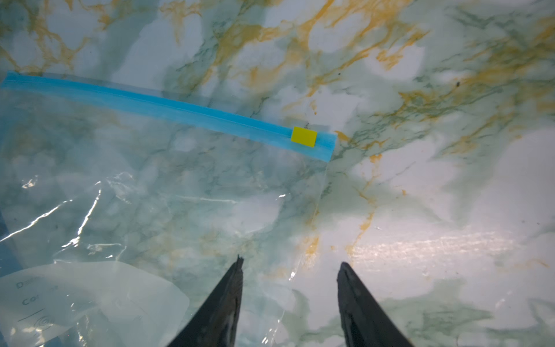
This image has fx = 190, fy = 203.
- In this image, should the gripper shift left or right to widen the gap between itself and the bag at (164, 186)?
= right
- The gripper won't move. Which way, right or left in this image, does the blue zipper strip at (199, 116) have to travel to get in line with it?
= right
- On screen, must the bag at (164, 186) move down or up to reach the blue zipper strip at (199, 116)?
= up
